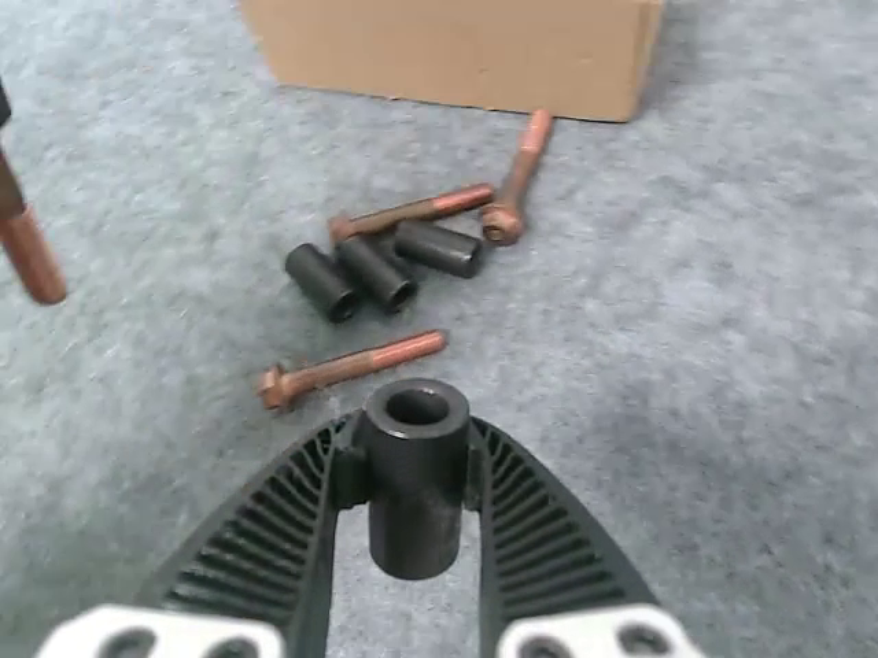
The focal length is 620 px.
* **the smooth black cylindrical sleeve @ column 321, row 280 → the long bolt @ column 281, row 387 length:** 4.8 centimetres.
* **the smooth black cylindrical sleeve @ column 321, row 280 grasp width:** 1.9 centimetres.
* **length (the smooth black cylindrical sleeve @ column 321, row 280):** 3.7 centimetres.
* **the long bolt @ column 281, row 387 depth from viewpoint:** 24.1 centimetres.
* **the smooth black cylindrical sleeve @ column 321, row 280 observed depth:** 25.8 centimetres.
